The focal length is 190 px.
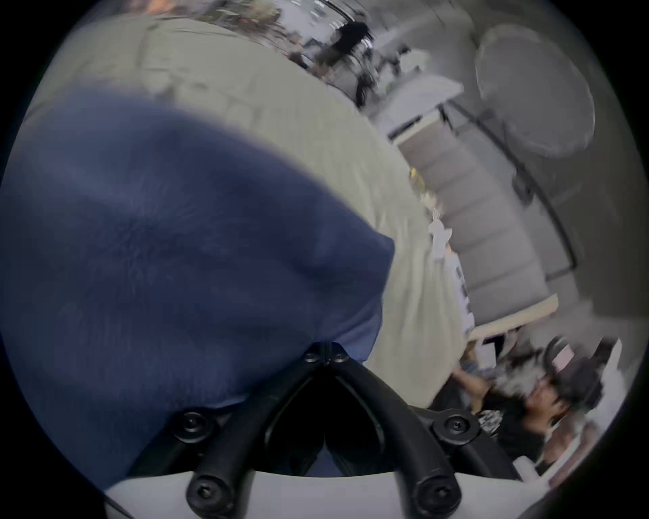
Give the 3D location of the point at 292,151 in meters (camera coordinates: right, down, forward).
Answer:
(-0.039, -0.134, 0.209)

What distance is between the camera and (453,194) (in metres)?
0.70

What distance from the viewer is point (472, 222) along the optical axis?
63.2 cm

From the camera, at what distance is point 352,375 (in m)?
0.07

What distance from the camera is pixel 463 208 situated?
2.187 ft

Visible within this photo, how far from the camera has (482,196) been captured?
1.984ft

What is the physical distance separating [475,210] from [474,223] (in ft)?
0.19

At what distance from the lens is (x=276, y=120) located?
212mm

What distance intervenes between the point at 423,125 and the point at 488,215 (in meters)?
0.67

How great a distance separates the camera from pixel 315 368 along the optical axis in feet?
0.26

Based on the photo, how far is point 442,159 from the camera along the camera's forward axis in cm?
75.6

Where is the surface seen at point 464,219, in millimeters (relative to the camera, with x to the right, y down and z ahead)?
(587, -172, 660)

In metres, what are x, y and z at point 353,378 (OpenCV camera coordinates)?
(0.012, 0.049, 0.070)

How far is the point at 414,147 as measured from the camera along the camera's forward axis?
0.89 meters

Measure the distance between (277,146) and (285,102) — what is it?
0.562 ft

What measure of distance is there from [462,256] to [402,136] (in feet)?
2.65
